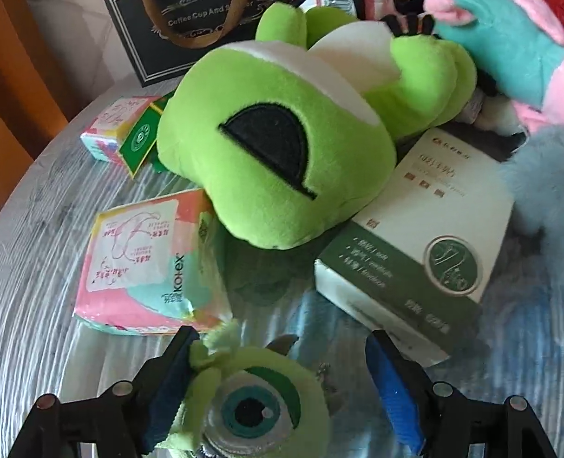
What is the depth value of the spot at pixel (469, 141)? About 16.3 cm
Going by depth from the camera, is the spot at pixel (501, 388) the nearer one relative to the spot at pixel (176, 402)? No
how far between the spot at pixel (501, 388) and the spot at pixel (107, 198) About 32.0 cm
